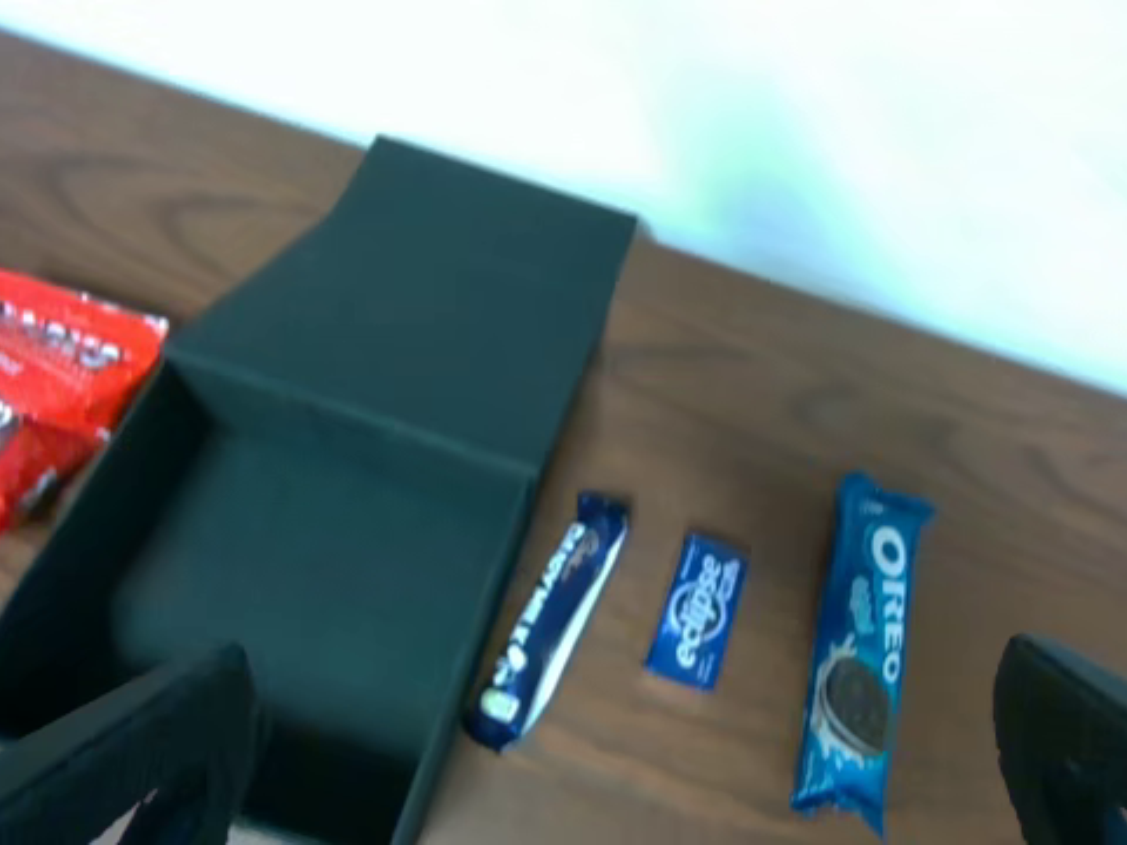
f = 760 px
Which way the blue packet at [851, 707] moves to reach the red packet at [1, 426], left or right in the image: left.
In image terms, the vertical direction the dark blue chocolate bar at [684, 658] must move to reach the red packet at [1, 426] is up.
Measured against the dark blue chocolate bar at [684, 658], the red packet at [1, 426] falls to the left in the image.
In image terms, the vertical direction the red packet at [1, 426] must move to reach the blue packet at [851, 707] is down.
